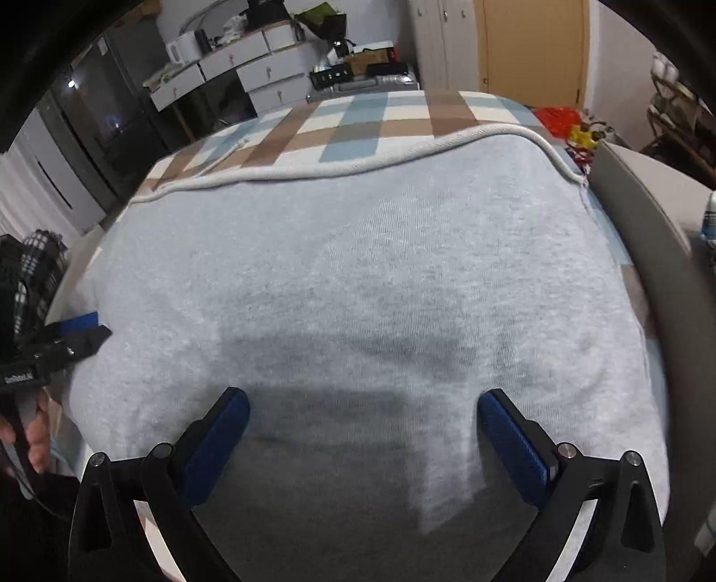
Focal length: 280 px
1. Work out which of the surface at column 483, row 370 and the surface at column 328, row 92 is closer to the camera. Answer in a sentence.
The surface at column 483, row 370 is nearer.
2. Let me know the depth of the surface at column 221, row 405. (Unit: millimetres) Answer in a sentence.
I'd estimate 93 millimetres.
3. Say the depth of the surface at column 283, row 432. (Unit: millimetres) Tell me briefly.
Somewhere near 111 millimetres.
4. So how far away from us is the surface at column 436, row 537 in this picture? (Unit: millimetres) Answer in a sentence.
I'd say 80 millimetres.
5. Depth of the surface at column 458, row 443 from the viewer? (Unit: millimetres) Tell me briefly.
Approximately 100 millimetres.
6. What depth would a depth sensor at the camera report for the surface at column 278, row 501? (Unit: millimetres) Answer in a sentence.
It's roughly 94 millimetres from the lens.
